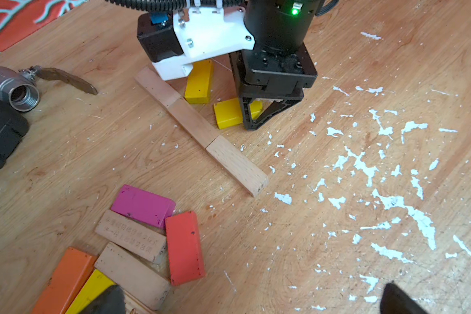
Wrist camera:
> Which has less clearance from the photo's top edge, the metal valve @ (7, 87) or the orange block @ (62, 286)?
the metal valve
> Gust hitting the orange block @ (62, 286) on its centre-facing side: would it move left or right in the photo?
left
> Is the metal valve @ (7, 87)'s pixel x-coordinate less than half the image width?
yes
